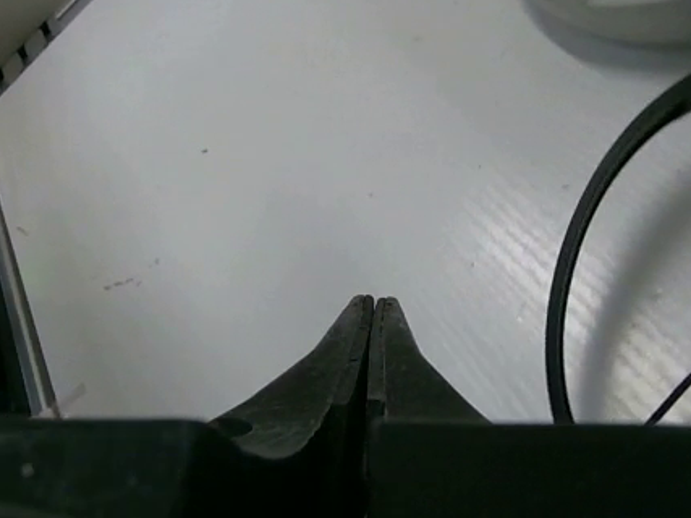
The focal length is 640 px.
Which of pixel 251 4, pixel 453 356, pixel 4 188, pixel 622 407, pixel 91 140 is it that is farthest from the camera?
pixel 4 188

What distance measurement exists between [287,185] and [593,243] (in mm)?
157

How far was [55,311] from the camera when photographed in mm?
386

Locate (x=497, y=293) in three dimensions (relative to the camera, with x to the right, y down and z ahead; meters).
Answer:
(0.060, 0.013, 0.245)

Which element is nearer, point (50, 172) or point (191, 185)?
point (191, 185)

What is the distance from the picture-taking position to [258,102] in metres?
0.361

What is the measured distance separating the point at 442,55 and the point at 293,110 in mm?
87

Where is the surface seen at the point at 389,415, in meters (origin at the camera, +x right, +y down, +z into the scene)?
(0.006, 0.019, 0.080)

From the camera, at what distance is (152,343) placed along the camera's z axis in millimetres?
334

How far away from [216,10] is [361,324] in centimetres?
35.3

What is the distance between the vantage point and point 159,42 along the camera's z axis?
43.6 centimetres

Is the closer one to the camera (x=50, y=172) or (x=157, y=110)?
(x=157, y=110)

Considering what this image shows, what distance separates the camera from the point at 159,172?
38.3 cm

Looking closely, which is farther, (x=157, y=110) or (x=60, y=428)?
(x=157, y=110)

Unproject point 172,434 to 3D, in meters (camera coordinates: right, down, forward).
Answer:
(-0.009, 0.009, 0.035)

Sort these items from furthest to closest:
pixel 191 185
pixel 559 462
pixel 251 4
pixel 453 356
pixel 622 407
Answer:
pixel 251 4 → pixel 191 185 → pixel 453 356 → pixel 622 407 → pixel 559 462

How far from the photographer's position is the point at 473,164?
0.893ft

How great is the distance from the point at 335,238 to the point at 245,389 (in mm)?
79

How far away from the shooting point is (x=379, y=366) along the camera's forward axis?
0.328 ft

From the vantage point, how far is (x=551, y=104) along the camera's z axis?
263mm

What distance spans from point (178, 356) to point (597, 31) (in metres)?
0.243

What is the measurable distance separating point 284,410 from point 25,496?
0.051m

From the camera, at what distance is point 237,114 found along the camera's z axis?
0.367 metres
